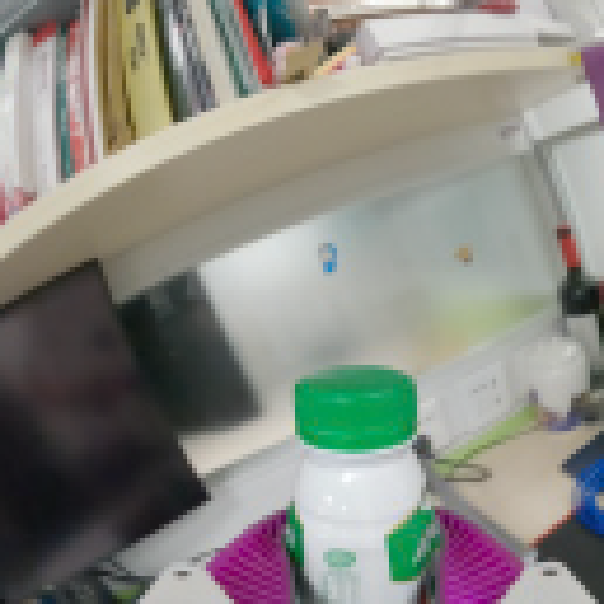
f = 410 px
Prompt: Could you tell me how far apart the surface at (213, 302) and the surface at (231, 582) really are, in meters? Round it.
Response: Approximately 0.44 m

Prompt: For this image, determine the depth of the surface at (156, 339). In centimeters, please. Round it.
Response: Approximately 50 cm

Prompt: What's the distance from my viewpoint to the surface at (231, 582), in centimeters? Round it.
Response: Approximately 9 cm

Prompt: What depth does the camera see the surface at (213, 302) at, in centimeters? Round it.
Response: Approximately 51 cm

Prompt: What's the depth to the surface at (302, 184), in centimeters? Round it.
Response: Approximately 52 cm

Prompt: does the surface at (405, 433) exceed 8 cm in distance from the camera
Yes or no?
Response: Yes

